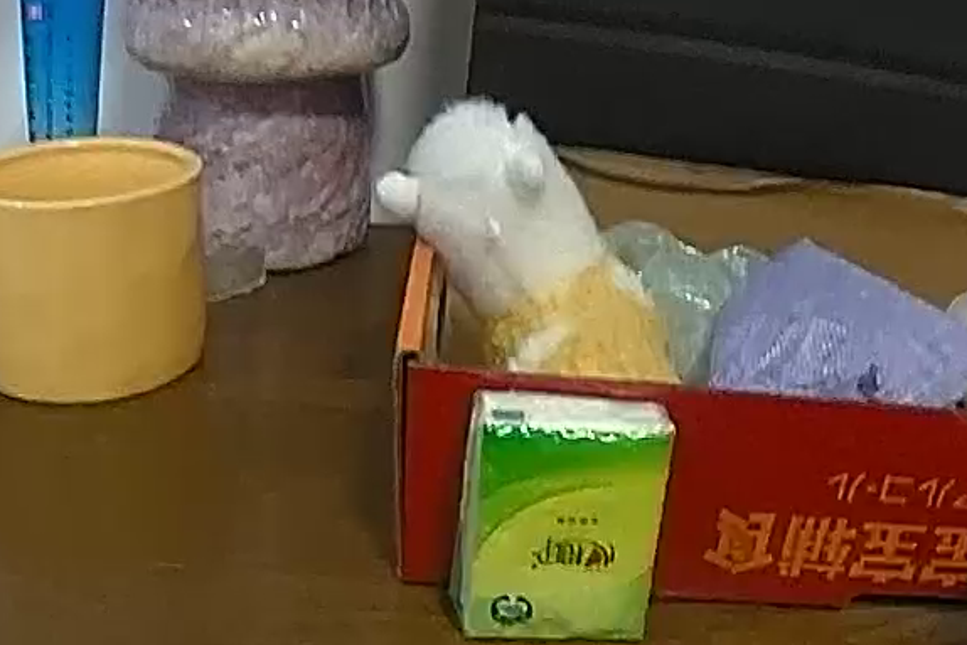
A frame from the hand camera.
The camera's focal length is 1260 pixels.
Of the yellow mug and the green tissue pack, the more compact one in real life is the green tissue pack.
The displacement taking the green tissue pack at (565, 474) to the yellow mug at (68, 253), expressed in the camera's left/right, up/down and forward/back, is 6.8 inches to the left, 3.1 inches up and 3.6 inches forward.
